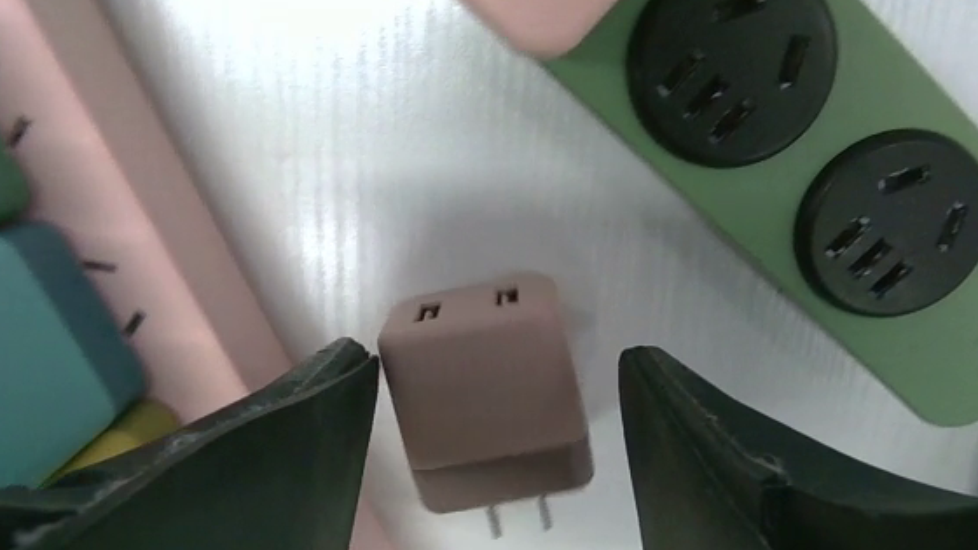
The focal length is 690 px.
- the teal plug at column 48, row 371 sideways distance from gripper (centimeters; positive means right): -7.6
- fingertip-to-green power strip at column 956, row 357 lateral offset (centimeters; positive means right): 9.3
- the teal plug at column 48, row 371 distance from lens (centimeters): 11.7
